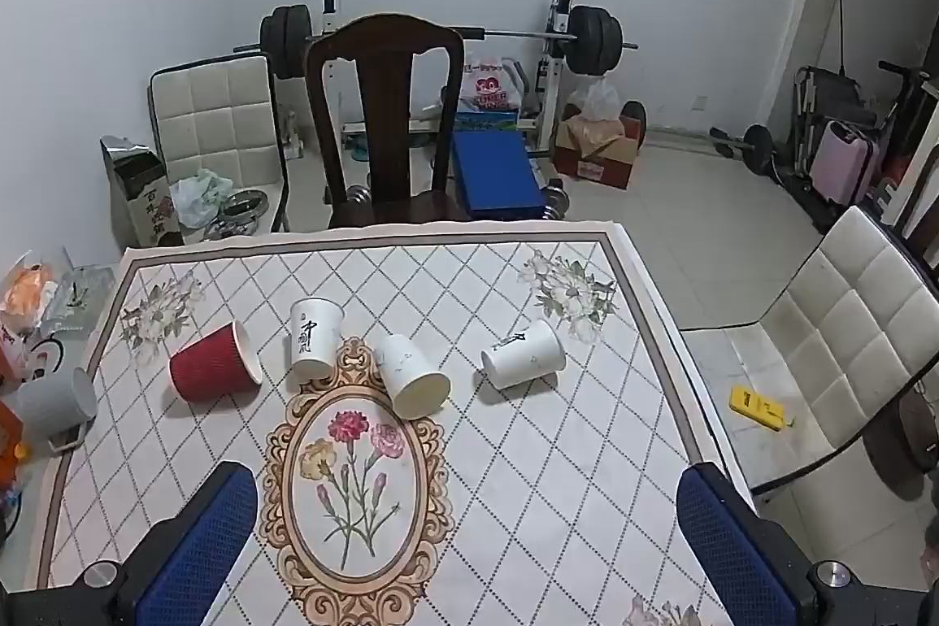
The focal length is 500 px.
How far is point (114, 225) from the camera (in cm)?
107.4
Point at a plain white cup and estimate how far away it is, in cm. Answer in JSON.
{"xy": [412, 376], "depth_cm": 55.5}
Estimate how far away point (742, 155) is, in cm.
265.4
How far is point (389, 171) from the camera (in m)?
1.361
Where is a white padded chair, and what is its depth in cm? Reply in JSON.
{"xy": [837, 340], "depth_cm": 88.8}
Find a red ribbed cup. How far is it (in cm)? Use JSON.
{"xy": [215, 370], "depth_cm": 55.0}
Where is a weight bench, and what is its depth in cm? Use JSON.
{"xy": [496, 169], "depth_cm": 186.9}
